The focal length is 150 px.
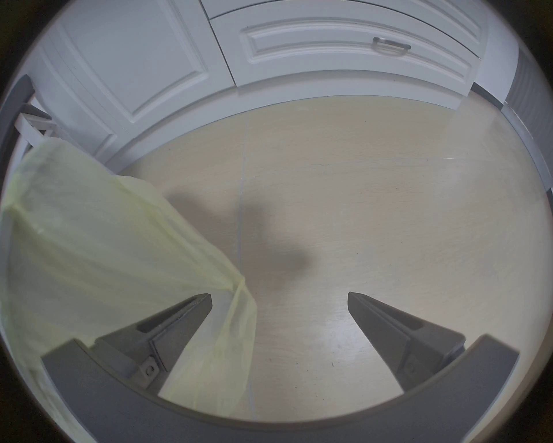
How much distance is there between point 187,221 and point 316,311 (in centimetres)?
28.0

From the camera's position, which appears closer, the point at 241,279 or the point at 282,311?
the point at 282,311

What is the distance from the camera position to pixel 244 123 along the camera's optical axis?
35.0 cm

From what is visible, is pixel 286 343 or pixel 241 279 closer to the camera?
pixel 286 343

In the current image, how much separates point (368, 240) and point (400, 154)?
0.661 feet

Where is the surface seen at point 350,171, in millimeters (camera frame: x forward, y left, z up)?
(240, -130, 88)

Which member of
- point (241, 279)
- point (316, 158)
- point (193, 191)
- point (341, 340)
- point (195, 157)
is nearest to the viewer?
point (341, 340)

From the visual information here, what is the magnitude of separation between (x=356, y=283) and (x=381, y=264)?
4.6 centimetres

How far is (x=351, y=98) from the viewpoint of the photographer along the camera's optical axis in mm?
318

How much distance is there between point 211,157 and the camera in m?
0.33

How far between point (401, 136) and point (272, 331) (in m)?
0.45

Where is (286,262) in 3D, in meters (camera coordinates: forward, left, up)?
(0.212, -0.014, -0.058)

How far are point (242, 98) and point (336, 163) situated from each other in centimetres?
31.4

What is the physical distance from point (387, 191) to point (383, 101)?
0.33 m

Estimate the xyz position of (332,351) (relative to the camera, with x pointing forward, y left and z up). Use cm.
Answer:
(15.4, -7.4, -17.2)

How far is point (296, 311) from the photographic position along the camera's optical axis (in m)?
0.18

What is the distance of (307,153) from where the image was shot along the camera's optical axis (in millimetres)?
271

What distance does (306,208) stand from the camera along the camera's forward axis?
0.769 feet

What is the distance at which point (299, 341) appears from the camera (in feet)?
0.55

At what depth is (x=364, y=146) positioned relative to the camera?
0.25 m

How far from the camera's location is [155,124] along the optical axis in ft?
1.11

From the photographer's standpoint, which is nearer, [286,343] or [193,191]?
[286,343]

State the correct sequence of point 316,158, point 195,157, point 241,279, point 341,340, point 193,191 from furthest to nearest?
point 195,157 → point 193,191 → point 316,158 → point 241,279 → point 341,340
